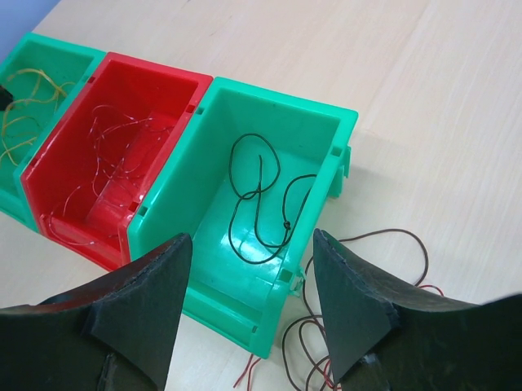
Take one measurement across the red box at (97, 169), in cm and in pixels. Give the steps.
True size: about 17.8 cm
Edge pixels: (64, 244), (146, 61)
Size in pixels = sqrt((146 - 64)^2 + (244 - 61)^2) = 201 px
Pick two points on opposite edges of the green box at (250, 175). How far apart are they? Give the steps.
True size: about 18.0 cm
Edge pixels: (187, 315), (287, 95)
Size in pixels = sqrt((287 - 187)^2 + (315 - 95)^2) = 242 px
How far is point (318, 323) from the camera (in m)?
0.250
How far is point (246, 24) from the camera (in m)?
0.392
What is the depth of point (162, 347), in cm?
10.6
